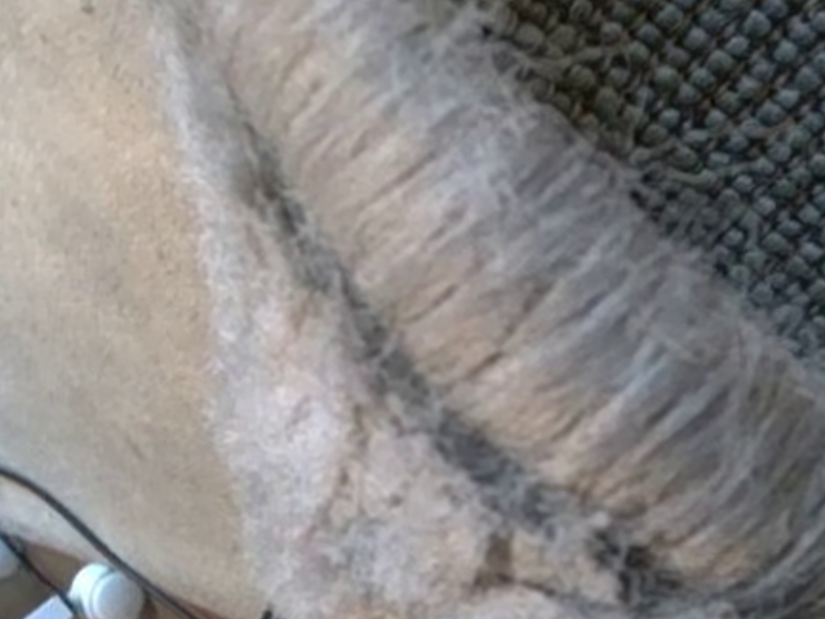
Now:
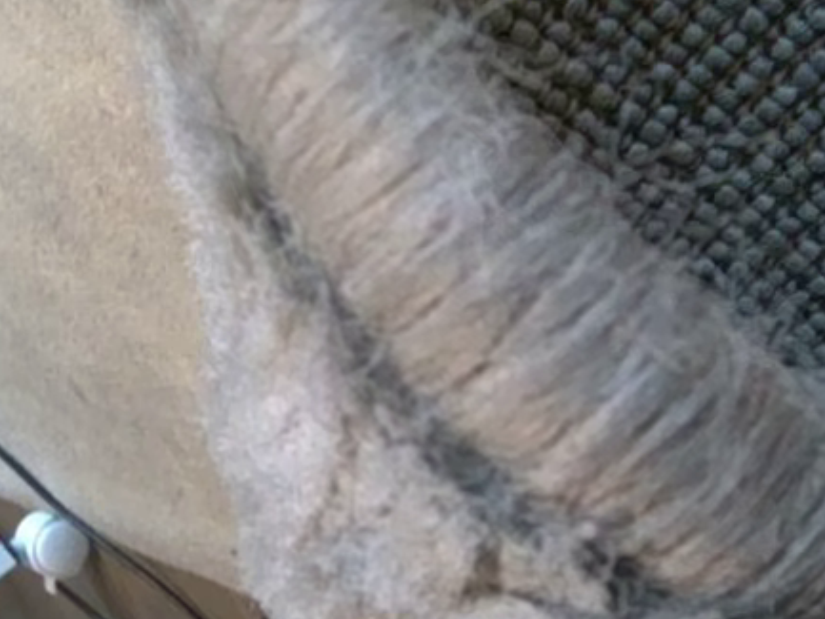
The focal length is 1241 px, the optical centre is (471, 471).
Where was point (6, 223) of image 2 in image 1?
[67, 286]
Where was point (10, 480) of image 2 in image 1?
[66, 533]
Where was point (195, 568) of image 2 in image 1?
out of view
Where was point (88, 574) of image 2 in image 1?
out of view
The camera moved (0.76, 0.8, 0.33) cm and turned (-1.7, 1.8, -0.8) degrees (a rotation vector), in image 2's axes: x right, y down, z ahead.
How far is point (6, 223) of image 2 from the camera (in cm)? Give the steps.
Same point in image 1: (67, 286)
Lens distortion: small
Corrected for the turn = (67, 286) rotated by (1.7, -1.8, 0.8) degrees = (24, 240)
Disparity in x = 24 - 6 = 18 px
Pixels from centre = 24 - 471 = -447 px
Depth = (focal length * move right - pixels from centre * move ahead) / disparity = (1241 * 0.76 - (-447) * 0.33) / 18 = (943.16 - (-147.51)) / 18 = 1090.67 / 18 = 60.6 cm
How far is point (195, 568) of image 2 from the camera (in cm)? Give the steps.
Same point in image 1: out of view, so can't triangulate
Depth by eye: about 74.4 cm
